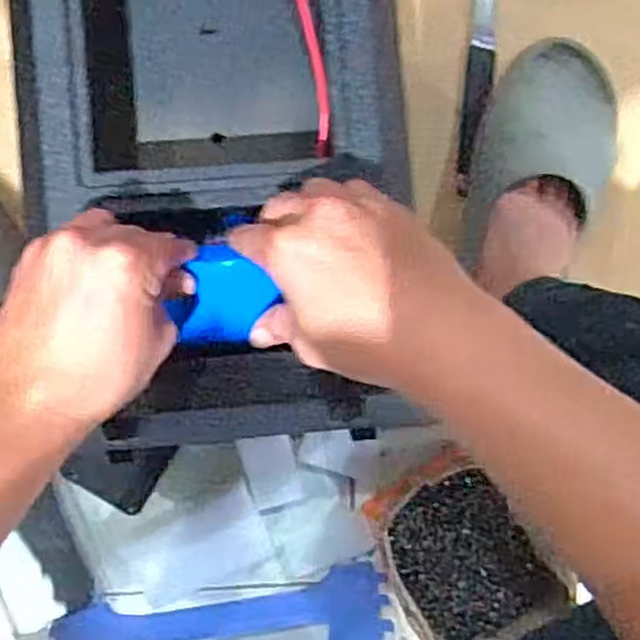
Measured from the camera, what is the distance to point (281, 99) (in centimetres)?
52.4

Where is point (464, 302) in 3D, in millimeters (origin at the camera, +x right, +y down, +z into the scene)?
(65, -8, 353)

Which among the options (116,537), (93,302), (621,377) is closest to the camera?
(93,302)

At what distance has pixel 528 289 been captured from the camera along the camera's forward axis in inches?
25.58

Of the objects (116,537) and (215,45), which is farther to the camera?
(116,537)

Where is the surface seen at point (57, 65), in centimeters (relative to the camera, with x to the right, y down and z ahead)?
(-14.8, -14.3, 43.4)

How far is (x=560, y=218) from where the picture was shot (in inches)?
27.80

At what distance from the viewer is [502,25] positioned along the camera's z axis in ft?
2.560

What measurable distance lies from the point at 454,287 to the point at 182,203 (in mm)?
174

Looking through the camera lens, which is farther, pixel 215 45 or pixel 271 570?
pixel 271 570

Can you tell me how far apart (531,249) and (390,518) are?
0.899ft

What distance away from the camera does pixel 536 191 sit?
0.695 m

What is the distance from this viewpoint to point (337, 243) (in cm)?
36.2

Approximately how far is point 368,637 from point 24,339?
1.387 ft

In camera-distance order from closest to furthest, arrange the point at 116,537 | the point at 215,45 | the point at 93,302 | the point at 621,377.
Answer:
the point at 93,302 → the point at 215,45 → the point at 621,377 → the point at 116,537

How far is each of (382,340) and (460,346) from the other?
0.115 ft

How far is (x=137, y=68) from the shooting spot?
1.693 feet

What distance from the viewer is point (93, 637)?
685 mm

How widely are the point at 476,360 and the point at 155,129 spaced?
298 mm

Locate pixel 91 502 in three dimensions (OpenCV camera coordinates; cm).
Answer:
(-21.7, 17.3, 74.6)

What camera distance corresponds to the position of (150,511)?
2.499 feet

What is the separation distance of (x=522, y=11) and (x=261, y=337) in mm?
503

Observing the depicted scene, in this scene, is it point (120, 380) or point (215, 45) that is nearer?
point (120, 380)
